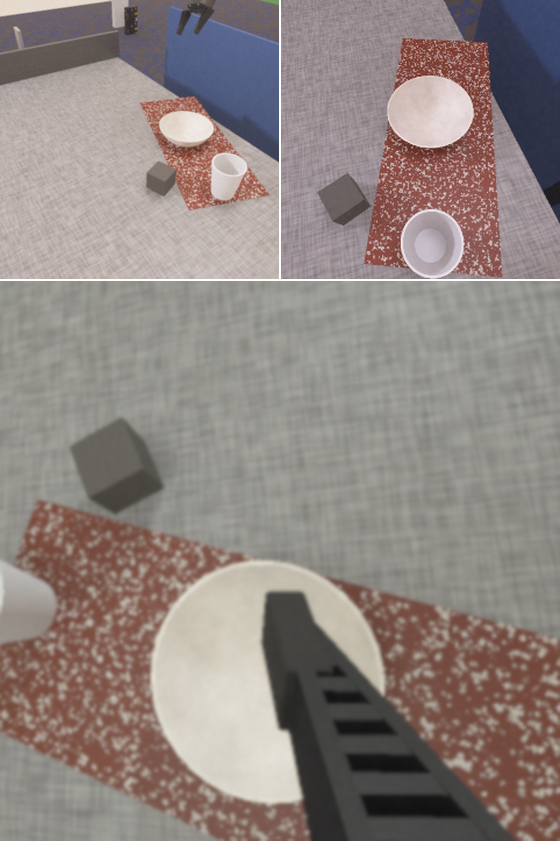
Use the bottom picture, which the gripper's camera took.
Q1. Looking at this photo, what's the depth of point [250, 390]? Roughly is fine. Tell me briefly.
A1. Depth: 20 inches.

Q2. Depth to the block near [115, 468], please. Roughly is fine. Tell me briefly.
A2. It's about 17 inches away.

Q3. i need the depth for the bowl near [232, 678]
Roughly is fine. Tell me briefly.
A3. Maybe 18 inches.

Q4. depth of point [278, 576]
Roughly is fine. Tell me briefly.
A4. 17 inches from the camera.

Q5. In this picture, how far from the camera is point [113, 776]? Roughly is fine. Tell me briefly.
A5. Around 18 inches.

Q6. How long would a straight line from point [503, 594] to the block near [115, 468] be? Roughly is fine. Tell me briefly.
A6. I'd say 13 inches.

